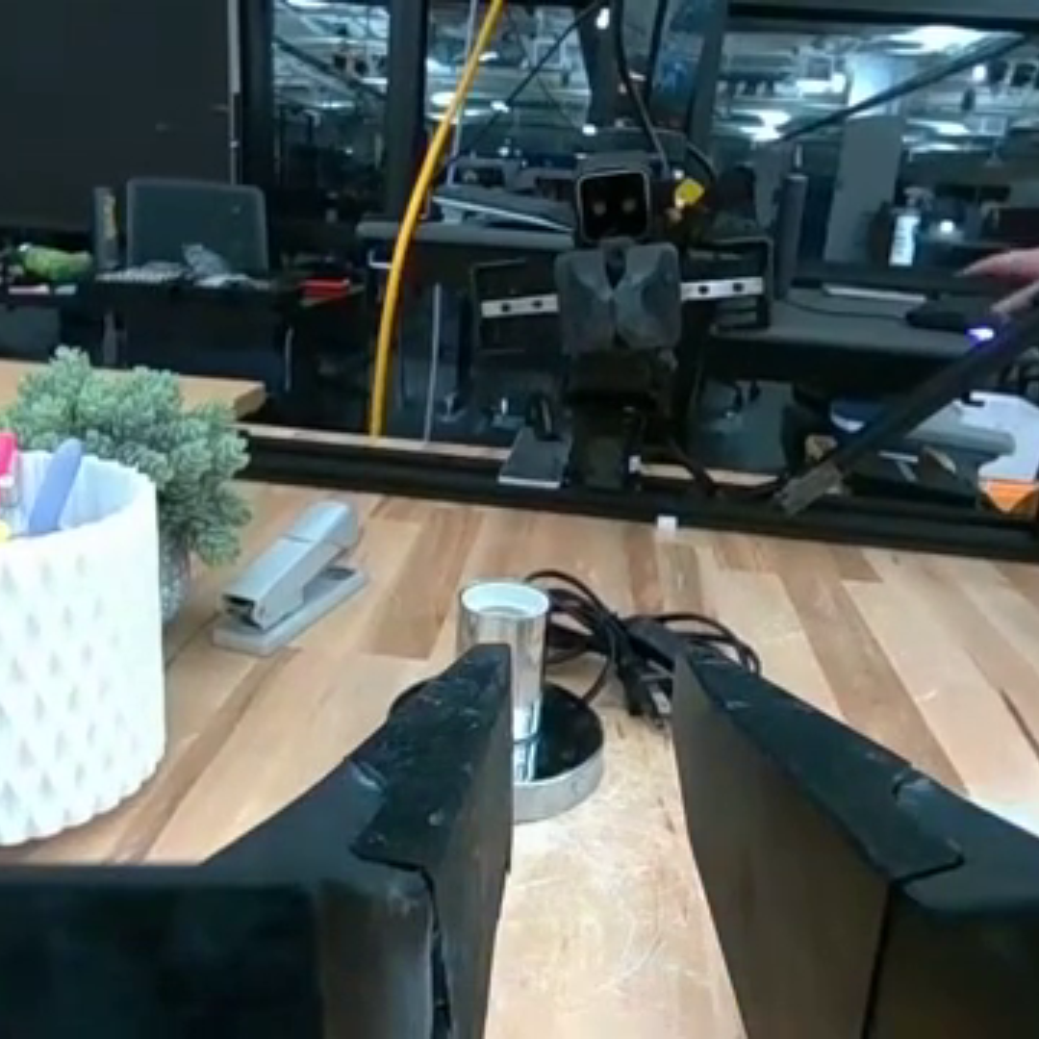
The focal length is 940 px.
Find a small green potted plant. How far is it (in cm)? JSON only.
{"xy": [116, 408], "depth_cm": 45.0}
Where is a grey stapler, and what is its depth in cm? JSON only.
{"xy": [295, 581], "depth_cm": 51.9}
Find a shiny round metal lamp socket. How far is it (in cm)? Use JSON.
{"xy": [558, 763], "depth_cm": 39.0}
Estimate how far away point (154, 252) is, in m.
2.645
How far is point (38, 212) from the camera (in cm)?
269.9
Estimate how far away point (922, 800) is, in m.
0.067
